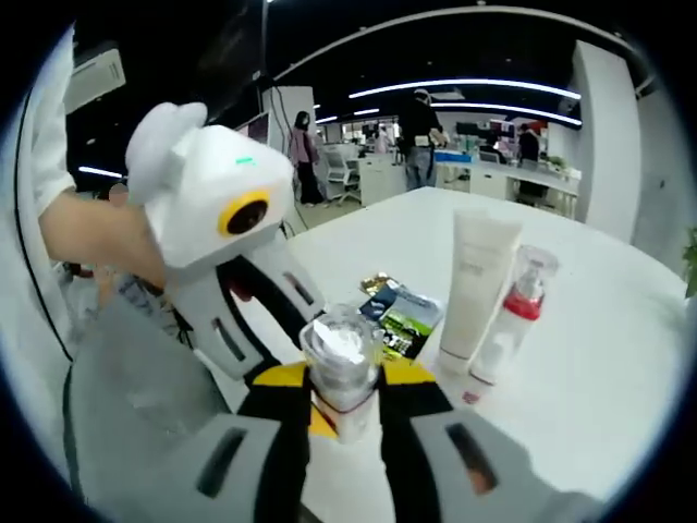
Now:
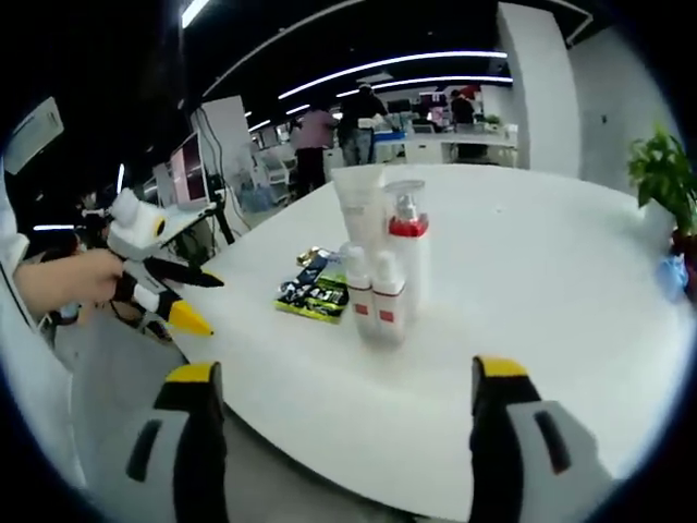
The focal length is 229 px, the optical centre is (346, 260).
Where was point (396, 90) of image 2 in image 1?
[467, 112]
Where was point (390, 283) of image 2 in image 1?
[493, 373]
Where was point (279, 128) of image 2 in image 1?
[345, 126]
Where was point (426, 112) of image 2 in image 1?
[494, 141]
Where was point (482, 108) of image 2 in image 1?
[547, 146]
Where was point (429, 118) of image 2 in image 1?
[496, 147]
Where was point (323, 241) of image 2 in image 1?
[391, 268]
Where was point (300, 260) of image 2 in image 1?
[364, 286]
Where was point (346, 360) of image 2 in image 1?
hidden
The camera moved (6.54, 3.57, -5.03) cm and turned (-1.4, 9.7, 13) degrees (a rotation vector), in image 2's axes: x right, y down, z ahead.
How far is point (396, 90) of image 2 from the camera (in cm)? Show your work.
Same point in image 1: (467, 112)
Lens distortion: too large to triangulate
Estimated depth ≈ 407.6 cm
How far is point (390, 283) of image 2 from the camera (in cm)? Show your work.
Same point in image 1: (493, 373)
Lens distortion: too large to triangulate
Estimated depth ≈ 20.5 cm
